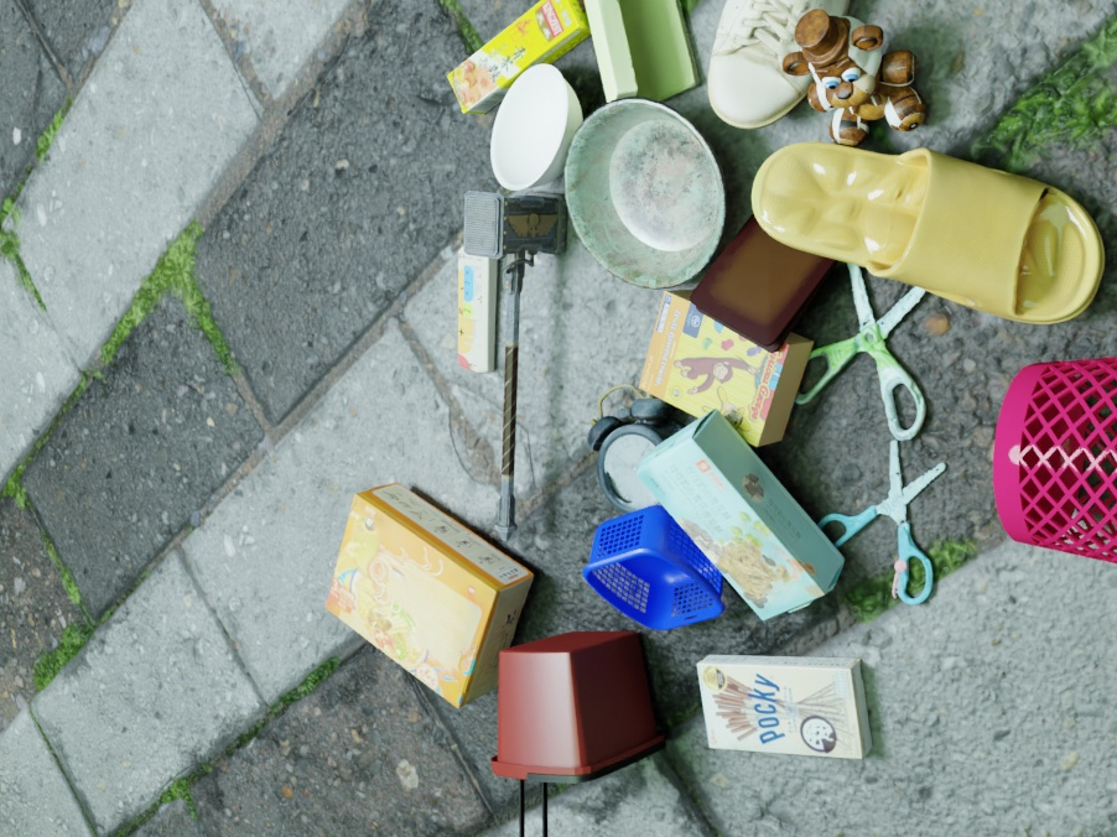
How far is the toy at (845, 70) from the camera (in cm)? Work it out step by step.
Opposite edges: (782, 68), (915, 68)
True size parallel to the image plane ≈ 9.6 cm
Size in pixels = 915 − 782 = 133 px
Focal length ≈ 1140 px
Depth = focal length × true size ÷ size in pixels = 1140 × 9.6 ÷ 133 = 82.3 cm
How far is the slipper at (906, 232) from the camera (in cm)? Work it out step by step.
Opposite edges: (755, 174), (1104, 272)
True size parallel to the image plane ≈ 26.0 cm
Size in pixels = √((1104 − 755)² + (272 − 174)²) = 362 px
Depth = focal length × true size ÷ size in pixels = 1140 × 26.0 ÷ 362 = 81.9 cm
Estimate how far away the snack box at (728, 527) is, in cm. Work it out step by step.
Opposite edges: (672, 435), (814, 601)
True size parallel to the image plane ≈ 17.9 cm
Size in pixels = √((814 − 672)² + (601 − 435)²) = 218 px
Depth = focal length × true size ÷ size in pixels = 1140 × 17.9 ÷ 218 = 93.6 cm
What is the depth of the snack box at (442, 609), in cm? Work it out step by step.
Opposite edges: (344, 532), (510, 645)
True size parallel to the image plane ≈ 20.5 cm
Size in pixels = √((510 − 344)² + (645 − 532)²) = 201 px
Depth = focal length × true size ÷ size in pixels = 1140 × 20.5 ÷ 201 = 116.3 cm
